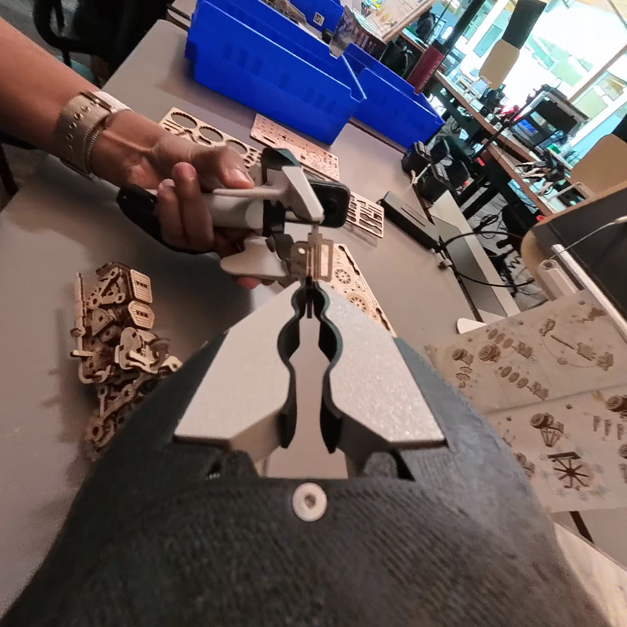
(1) What's the distance from my viewpoint to the printed instruction sheet at pixel (543, 389)? Roughly is fine. Write numbers in words.
Solution: twenty-eight centimetres
(2) What's the distance from my viewpoint to the plate at pixel (311, 261)? Roughly is fine. Write numbers in words.
Solution: fifteen centimetres
(3) What's the distance from my viewpoint to the grey table at pixel (83, 224)? Roughly is fine. Write numbers in words.
Solution: twenty-three centimetres
(4) What's the distance from my viewpoint to the thin dark-edged wooden strip at pixel (308, 297)? Roughly is fine. Write numbers in words.
Solution: thirteen centimetres
(5) What's the distance from my viewpoint to the spot at pixel (263, 605)? Roughly is fine. Write numbers in words.
Solution: four centimetres
